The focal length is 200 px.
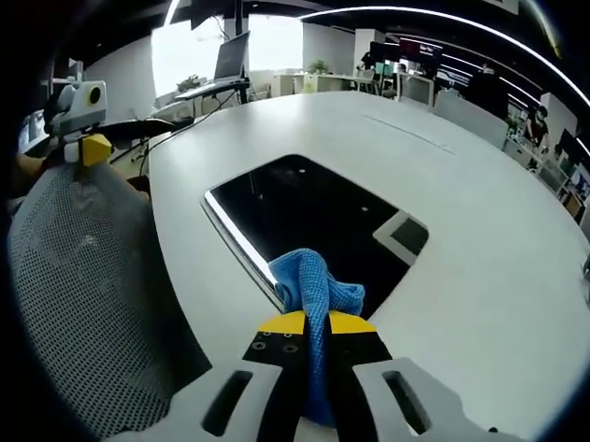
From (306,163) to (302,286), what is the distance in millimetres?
208

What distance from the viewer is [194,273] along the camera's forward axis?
0.515 ft

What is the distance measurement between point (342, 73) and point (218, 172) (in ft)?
19.006

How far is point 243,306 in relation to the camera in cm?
13.5

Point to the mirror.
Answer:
(305, 206)

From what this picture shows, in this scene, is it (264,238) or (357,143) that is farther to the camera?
(357,143)

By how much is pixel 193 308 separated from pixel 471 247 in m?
0.289

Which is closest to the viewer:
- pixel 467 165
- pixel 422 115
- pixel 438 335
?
pixel 438 335

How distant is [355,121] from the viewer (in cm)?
46.7

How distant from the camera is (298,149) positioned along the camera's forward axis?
1.063 feet

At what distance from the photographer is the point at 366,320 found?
11.7cm

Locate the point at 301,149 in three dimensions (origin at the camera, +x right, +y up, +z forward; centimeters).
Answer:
(1.0, 12.1, 32.1)

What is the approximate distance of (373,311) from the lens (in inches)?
4.77

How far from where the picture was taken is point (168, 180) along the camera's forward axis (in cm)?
28.3

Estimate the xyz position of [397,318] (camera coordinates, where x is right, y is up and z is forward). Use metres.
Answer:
(0.075, -0.072, 0.119)

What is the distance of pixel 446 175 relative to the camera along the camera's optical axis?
0.896 ft

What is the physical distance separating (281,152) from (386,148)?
0.203 m

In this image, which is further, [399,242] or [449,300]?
[399,242]
